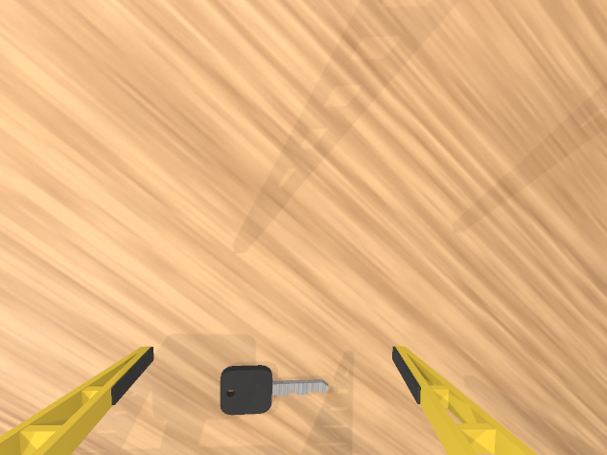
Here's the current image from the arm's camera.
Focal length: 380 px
Which one is deeper in the image, the spot at 153,211 or the spot at 413,321?
A) the spot at 153,211 B) the spot at 413,321
Answer: B
what is distance of the key @ 258,389 to the camera
A) 10.4 inches B) 7.1 inches C) 4.9 inches
Answer: B
What margin of depth does the spot at 316,395 have over the spot at 369,42?
A) 1.5 inches B) 2.3 inches
Answer: A
Between the key @ 258,389 and the spot at 32,403, what's the distance?
A) 2.7 inches B) 1.3 inches C) 4.0 inches D) 1.9 inches
Answer: C
